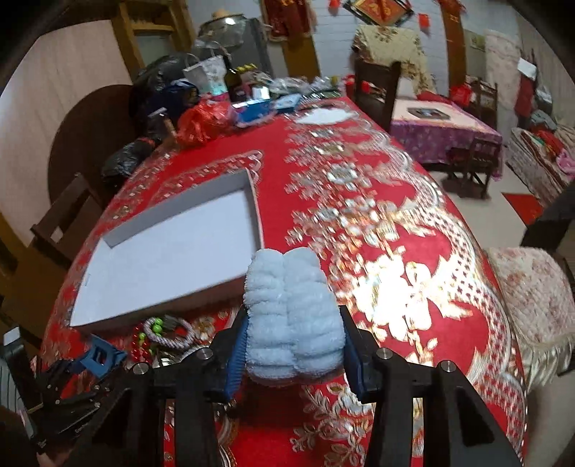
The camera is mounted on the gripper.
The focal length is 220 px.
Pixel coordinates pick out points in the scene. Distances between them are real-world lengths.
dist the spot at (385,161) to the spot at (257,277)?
Looks like 12.9 inches.
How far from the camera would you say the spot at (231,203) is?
I'd say 13.0 inches.
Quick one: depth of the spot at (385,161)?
About 13.0 inches.
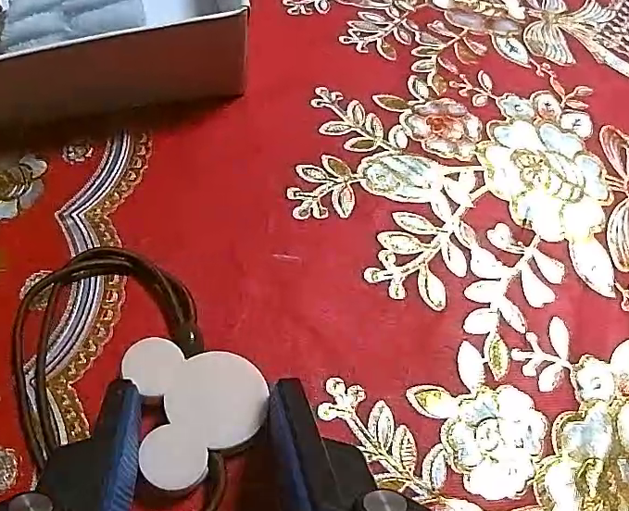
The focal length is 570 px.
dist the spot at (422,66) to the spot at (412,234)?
Looks like 3.1 inches.
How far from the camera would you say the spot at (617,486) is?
I'd say 5.0 inches.
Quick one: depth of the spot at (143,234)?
About 6.1 inches.
